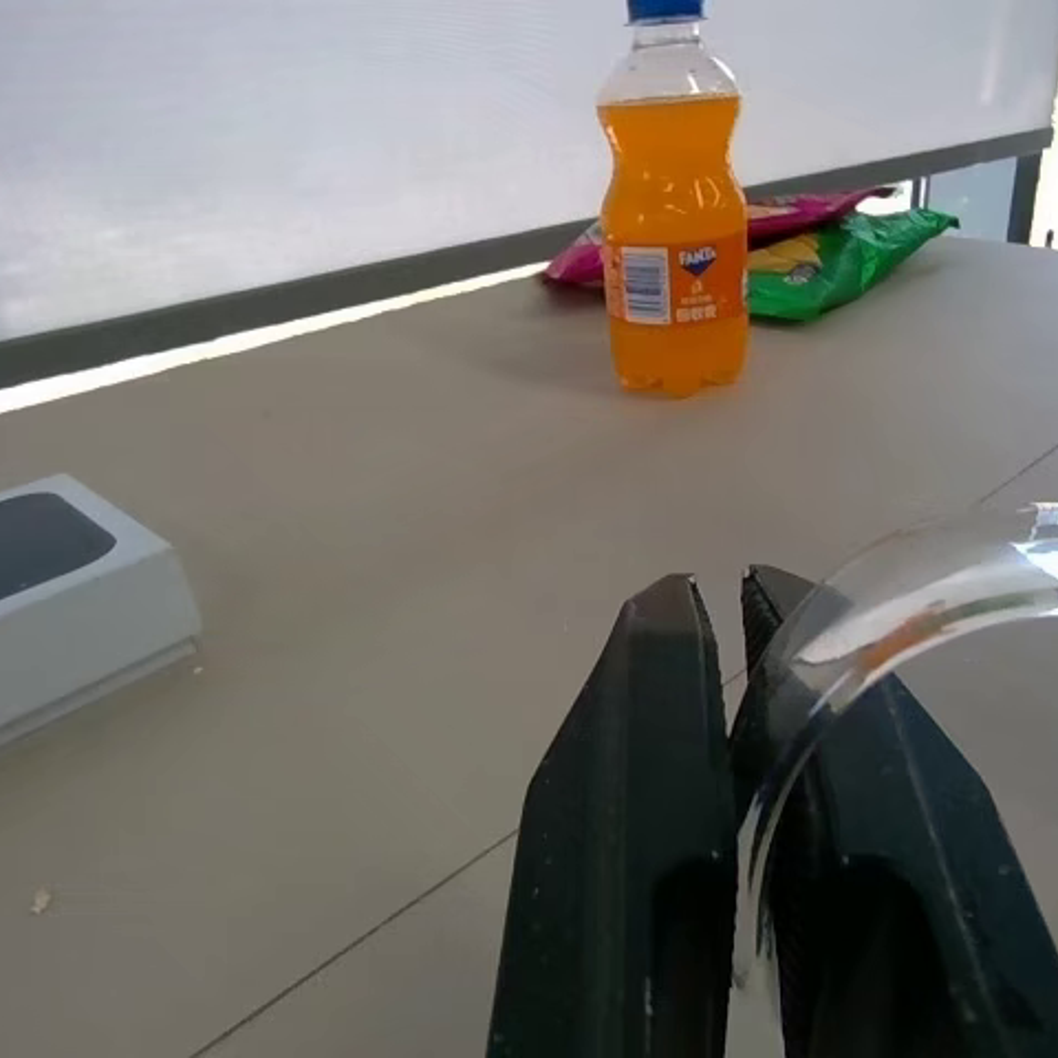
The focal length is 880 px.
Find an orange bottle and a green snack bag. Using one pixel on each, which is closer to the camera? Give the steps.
Orange bottle: at (668, 104), depth: about 34.3 cm
Green snack bag: at (801, 276), depth: about 49.2 cm
Compare the depths: 34.3 < 49.2
Answer: orange bottle
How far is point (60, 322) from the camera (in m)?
0.551
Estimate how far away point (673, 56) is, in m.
0.344
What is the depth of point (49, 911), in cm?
17.1
